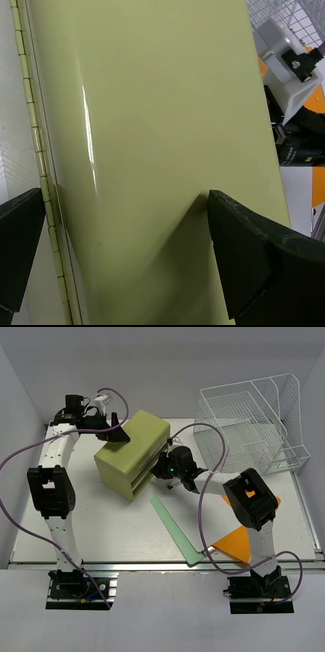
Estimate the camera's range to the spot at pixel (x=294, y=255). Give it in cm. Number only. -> 7.0
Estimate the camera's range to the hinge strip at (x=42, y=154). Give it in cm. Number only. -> 14.0
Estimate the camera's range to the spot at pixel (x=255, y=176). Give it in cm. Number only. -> 17.7
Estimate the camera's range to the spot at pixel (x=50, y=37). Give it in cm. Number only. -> 12.3
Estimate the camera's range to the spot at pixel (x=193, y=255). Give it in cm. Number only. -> 14.3
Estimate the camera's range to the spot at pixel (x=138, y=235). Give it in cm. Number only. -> 12.9
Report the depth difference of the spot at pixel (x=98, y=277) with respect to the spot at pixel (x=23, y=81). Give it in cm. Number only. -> -2.3
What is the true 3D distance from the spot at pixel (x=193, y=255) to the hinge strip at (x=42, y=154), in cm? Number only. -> 9.1
